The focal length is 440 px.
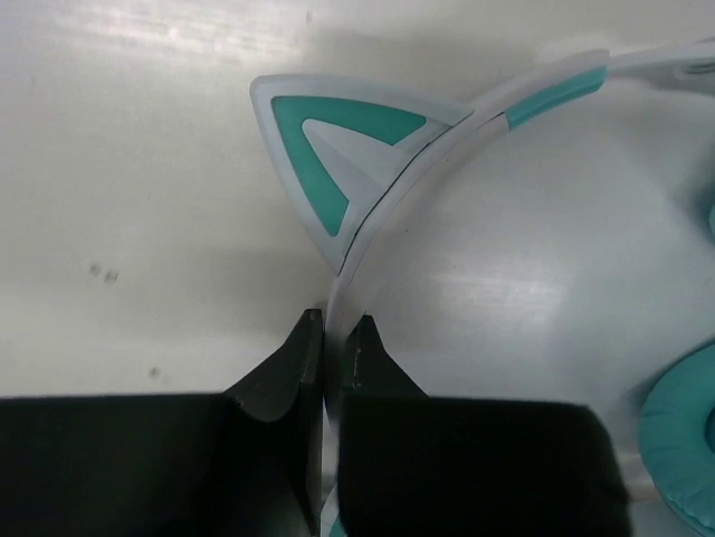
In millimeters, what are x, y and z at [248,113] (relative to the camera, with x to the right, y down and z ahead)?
(-31, -46, 126)

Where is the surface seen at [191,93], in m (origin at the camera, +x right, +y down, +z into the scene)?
(-0.047, -0.050, 0.123)

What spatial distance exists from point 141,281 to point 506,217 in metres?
0.122

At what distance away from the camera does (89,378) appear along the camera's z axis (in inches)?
6.18

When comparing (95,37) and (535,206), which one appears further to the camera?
(535,206)

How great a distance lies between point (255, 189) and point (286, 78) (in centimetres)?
3.8

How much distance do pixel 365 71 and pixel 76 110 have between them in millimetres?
82

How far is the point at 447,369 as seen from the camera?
0.167 m

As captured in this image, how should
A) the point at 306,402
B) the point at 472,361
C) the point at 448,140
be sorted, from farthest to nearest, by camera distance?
the point at 472,361 → the point at 448,140 → the point at 306,402

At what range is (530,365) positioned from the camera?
0.169 meters

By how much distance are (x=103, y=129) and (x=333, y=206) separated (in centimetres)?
7.1

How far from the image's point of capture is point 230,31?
0.117 metres

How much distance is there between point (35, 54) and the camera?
4.59 inches

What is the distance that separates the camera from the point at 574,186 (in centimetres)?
14.1

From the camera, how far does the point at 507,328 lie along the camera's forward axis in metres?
0.162

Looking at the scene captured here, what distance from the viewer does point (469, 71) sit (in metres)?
0.125

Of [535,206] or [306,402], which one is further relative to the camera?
[535,206]

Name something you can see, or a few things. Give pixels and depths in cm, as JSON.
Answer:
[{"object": "teal cat ear", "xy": [336, 147], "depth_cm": 11.2}]
